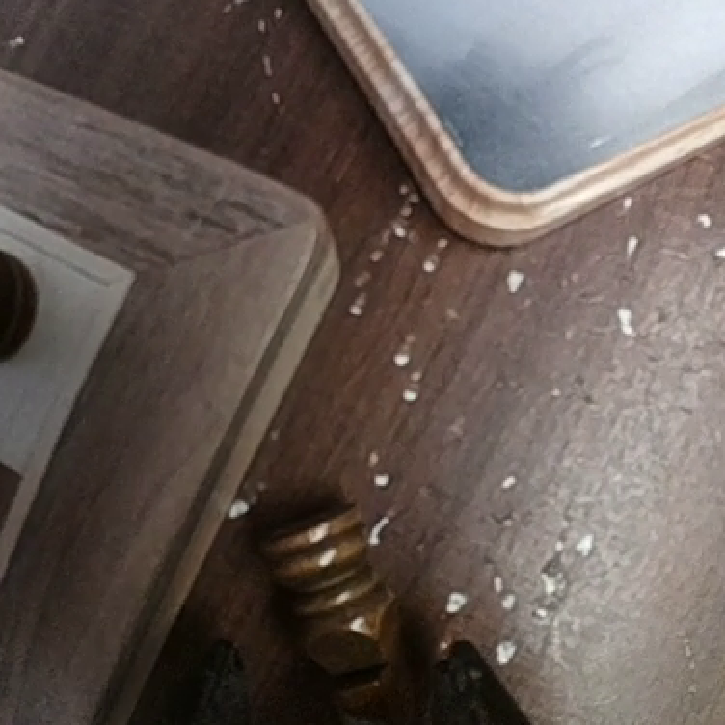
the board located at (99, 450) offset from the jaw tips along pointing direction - 0.8 cm
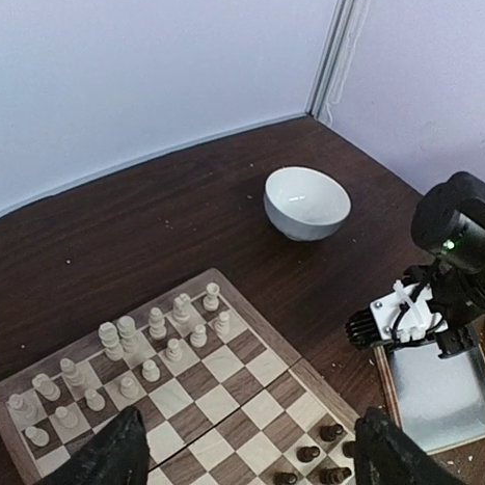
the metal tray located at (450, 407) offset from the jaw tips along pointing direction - 17.4 cm
